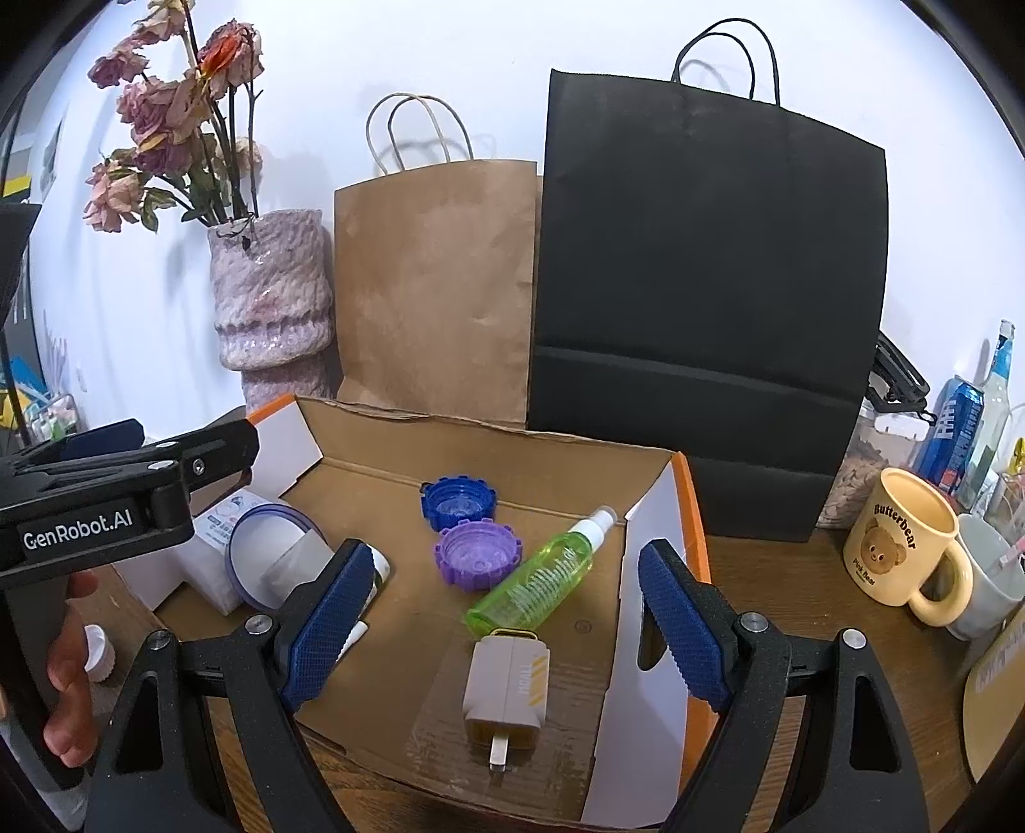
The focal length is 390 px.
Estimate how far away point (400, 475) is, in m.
0.32
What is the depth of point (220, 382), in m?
0.50
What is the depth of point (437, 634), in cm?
19.6
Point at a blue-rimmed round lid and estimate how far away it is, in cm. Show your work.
Pixel: (450, 502)
Edge pixels: (422, 509), (493, 490)
Size in the image = √((493 - 422)² + (509 - 490)²) = 73 px
Physical size ≈ 5.3 cm
Distance = focal length × physical size / size in the image = 390 × 5.3 / 73 = 28.3 cm
